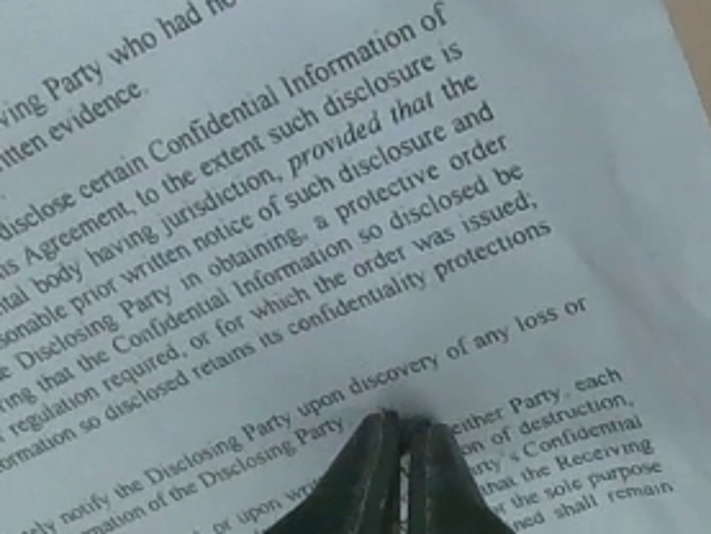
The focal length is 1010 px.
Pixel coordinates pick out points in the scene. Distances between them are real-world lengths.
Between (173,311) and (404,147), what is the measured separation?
3.8 cm

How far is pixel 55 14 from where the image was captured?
124 mm

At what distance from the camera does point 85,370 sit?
5.60 inches

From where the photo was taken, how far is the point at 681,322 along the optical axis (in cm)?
13.7

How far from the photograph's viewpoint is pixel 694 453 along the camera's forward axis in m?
0.146

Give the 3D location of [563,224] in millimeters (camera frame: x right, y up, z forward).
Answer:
(28, 6, 132)

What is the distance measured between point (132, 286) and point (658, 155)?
71 millimetres

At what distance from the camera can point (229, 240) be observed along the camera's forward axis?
0.435ft

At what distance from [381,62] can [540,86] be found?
0.065ft

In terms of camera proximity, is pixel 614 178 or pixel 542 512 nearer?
pixel 614 178

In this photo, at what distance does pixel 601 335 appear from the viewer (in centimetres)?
13.9

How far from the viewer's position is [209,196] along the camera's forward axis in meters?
0.131

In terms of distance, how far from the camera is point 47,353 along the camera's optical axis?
0.142 metres

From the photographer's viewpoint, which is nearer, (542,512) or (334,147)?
(334,147)

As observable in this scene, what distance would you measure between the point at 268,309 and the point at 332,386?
0.015 metres

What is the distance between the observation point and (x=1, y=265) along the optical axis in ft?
0.450

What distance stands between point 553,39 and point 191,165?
0.048 metres

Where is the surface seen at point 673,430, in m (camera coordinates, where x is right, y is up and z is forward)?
(0.047, -0.024, 0.145)

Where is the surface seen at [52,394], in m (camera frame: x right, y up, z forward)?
(-0.042, -0.018, 0.145)

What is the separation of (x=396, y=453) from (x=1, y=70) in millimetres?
68
